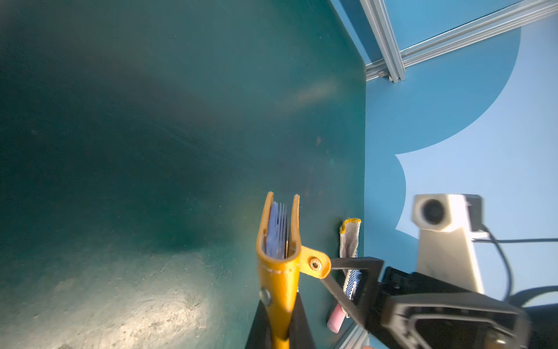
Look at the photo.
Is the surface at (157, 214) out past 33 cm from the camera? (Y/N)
N
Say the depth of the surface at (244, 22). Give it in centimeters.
about 23.8 cm
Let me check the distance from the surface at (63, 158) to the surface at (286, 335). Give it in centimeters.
about 16.5 cm
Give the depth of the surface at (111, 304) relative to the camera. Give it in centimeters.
about 14.3 cm
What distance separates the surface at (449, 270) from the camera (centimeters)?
about 16.9 cm
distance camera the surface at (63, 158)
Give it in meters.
about 0.125 m
